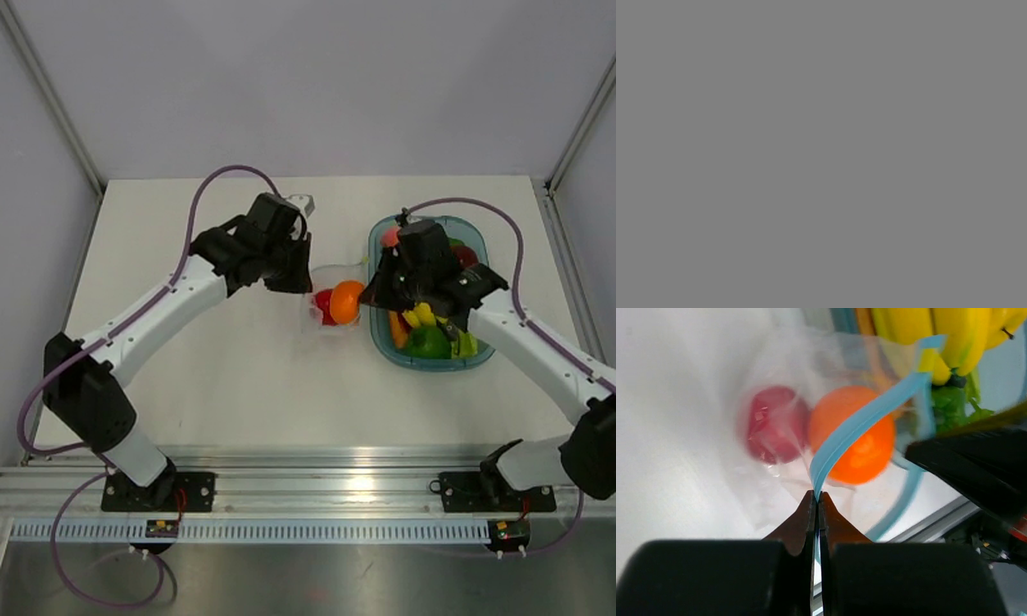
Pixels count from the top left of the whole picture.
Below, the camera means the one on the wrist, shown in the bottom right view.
- farther from camera: the light blue zipper at (866, 420) than the orange fruit at (863, 452)? Answer yes or no.
- No.
- farther from camera: the spot at (822, 604) than the spot at (637, 364)? Answer yes or no.
- No.
- farther from camera: the spot at (900, 339) than the spot at (666, 508)? Answer yes or no.
- No.
- What's the depth of the spot at (628, 544) in this frame (inches)?
- 11 in.
- Give the depth of the spot at (756, 487) relative to the camera. Use inches.
- 13 in.
- What's the distance to the spot at (638, 349) from the camera position (inches)?
- 10 in.
